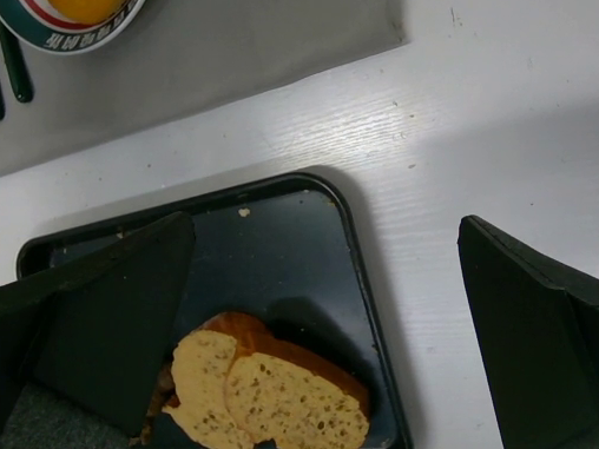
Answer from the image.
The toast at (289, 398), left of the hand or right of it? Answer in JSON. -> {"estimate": "left"}
